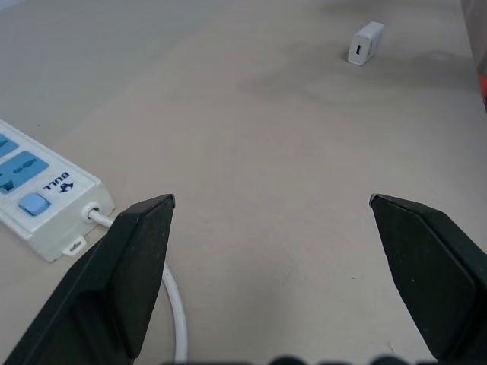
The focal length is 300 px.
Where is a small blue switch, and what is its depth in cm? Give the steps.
Pixel: (32, 204)
Edge pixels: (26, 211), (41, 196)
Span in the image = sqrt((41 - 26)^2 + (211 - 196)^2) = 21 px
True span ≈ 1.2 cm
Distance from the camera = focal length * true span / span in the image = 300 * 1.2 / 21 = 17.1 cm
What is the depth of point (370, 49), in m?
0.364
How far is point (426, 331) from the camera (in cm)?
7.3
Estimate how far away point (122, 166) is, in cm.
26.2
